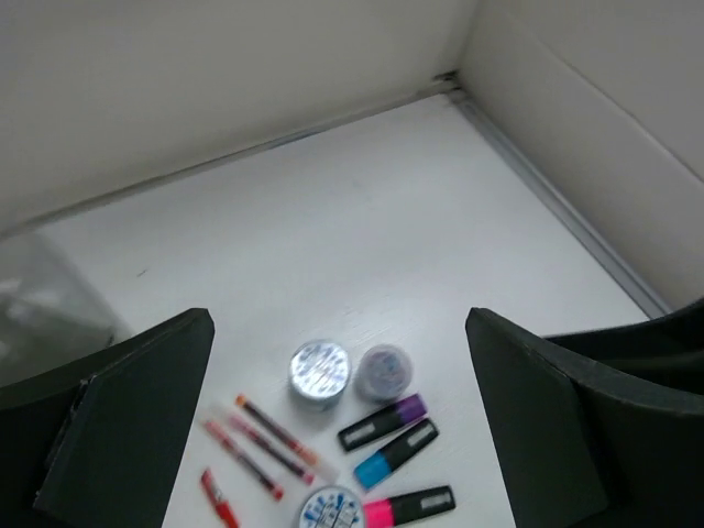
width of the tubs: 63 millimetres
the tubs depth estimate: 448 millimetres
